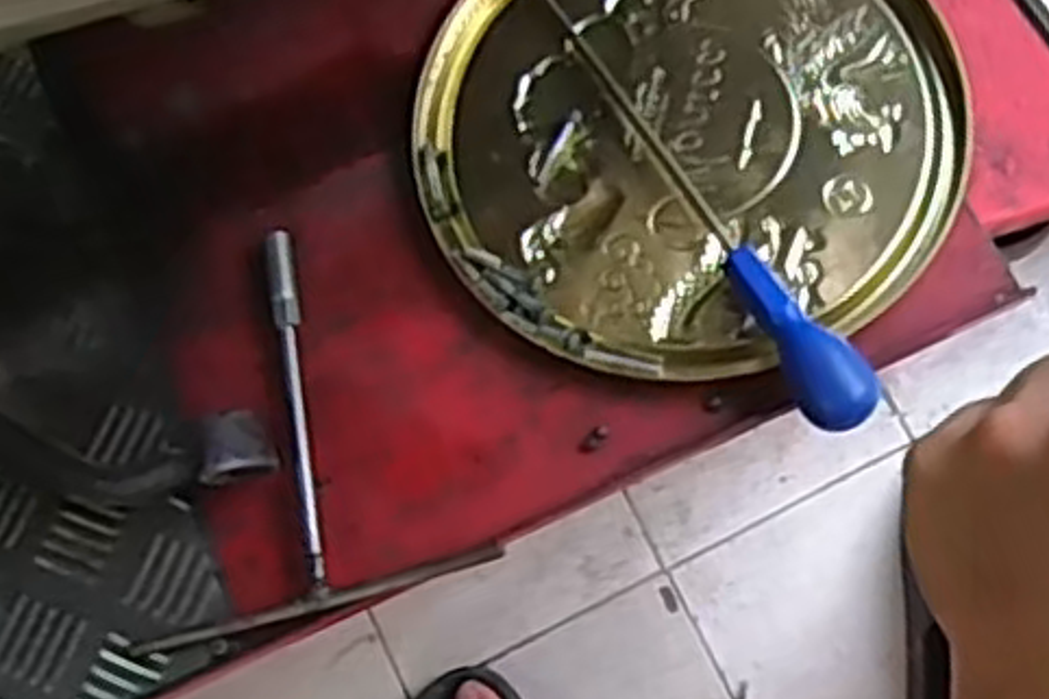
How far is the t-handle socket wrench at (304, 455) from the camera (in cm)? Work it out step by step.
Edge pixels: (285, 230), (285, 625)
Physical span parallel to the image plane ≈ 18.4 cm
Span in the image = 625 − 230 = 395 px
Focal length ≈ 1260 px
Distance = focal length × physical span / span in the image = 1260 × 18.4 / 395 = 58.7 cm
